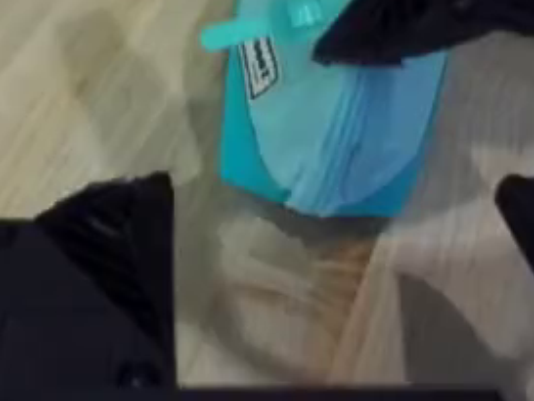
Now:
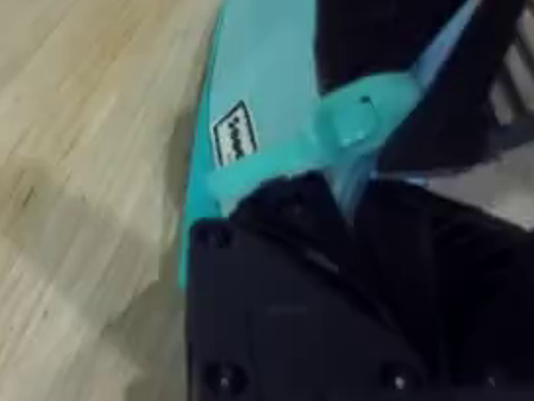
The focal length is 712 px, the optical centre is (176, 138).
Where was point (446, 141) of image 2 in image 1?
moved
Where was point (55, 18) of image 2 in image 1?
out of view
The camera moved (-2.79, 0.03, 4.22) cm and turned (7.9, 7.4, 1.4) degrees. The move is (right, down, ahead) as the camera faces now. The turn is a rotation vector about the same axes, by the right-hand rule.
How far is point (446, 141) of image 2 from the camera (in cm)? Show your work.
Match in image 1: it moved, so can't triangulate
Depth by eye: about 16.0 cm
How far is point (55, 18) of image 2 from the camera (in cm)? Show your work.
Match in image 1: out of view, so can't triangulate
Depth by eye: about 34.5 cm
